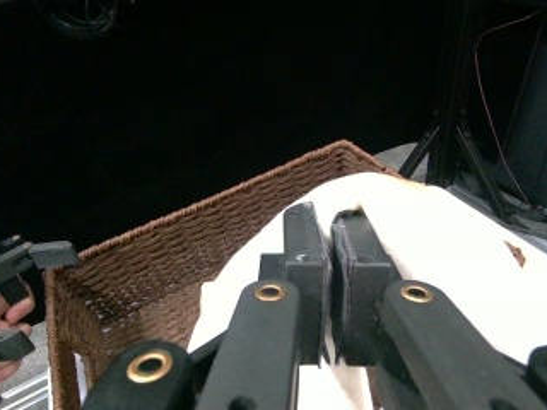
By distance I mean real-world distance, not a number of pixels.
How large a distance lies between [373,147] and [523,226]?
2.097 feet

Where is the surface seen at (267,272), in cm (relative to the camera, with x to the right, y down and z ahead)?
(-0.1, 1.6, 8.6)

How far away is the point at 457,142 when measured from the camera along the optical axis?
1386 millimetres

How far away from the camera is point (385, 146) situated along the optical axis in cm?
150.2

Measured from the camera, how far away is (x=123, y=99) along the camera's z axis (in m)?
0.942

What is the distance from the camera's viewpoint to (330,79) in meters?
1.199

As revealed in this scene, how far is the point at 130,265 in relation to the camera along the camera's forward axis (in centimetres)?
43.8

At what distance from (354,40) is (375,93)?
221 mm

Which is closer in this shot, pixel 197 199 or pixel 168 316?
pixel 168 316

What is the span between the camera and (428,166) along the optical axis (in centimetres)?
151.8

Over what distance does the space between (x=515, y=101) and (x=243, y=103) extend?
35.40 inches

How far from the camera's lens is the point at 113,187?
1.048 metres

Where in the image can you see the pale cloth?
(450, 263)

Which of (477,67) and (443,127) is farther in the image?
(443,127)

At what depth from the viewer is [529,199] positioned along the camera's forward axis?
4.449 ft

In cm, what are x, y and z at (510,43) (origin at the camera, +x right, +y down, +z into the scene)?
(73.5, -50.1, 112.4)

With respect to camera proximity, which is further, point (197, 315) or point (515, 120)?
point (515, 120)

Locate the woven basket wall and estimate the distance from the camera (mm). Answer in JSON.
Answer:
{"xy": [178, 248], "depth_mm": 459}

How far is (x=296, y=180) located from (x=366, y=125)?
988 mm
